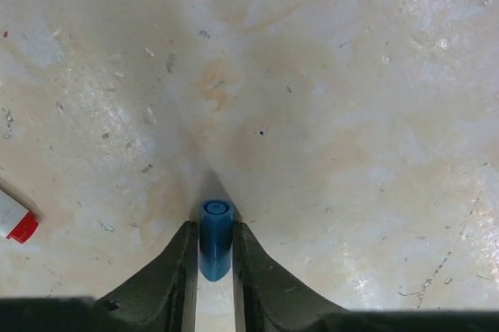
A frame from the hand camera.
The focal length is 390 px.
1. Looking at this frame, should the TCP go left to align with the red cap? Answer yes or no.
yes
